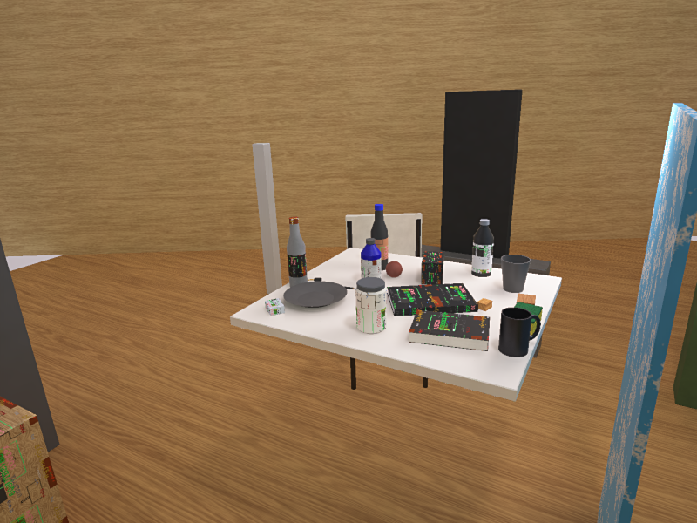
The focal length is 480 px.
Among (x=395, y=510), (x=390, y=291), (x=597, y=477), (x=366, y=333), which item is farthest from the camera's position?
(x=597, y=477)

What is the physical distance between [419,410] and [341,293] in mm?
1148

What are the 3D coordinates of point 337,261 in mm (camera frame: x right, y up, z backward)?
(-41, -2, -1799)

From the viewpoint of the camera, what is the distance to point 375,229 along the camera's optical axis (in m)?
1.65

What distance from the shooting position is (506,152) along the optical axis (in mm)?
2597

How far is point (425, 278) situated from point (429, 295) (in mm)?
140

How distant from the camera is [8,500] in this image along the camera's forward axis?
1.42 m

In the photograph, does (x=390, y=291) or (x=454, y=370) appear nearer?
(x=454, y=370)

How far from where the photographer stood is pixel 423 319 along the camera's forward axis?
126.3 cm

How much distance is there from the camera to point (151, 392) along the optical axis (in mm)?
2585

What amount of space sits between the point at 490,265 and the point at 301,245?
630mm

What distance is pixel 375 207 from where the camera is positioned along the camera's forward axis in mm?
1640

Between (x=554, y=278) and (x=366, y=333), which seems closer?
(x=366, y=333)

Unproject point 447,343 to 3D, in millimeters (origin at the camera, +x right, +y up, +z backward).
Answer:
(244, -201, -1182)

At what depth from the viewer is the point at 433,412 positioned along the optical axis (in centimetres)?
234.5

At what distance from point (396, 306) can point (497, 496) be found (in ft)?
3.35

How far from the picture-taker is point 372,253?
1531 mm
